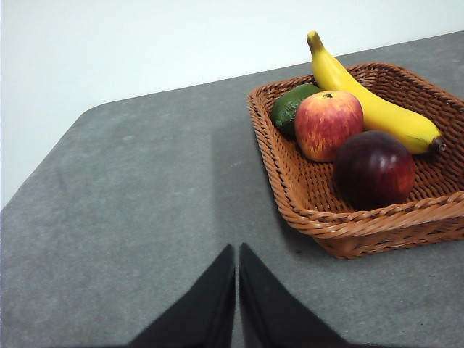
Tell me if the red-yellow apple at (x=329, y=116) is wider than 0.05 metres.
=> Yep
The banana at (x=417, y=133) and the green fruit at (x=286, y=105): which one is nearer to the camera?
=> The banana
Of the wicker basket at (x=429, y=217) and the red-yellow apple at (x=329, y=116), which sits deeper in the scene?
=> The red-yellow apple
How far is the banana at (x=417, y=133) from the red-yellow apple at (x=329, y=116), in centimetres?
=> 8.1 centimetres
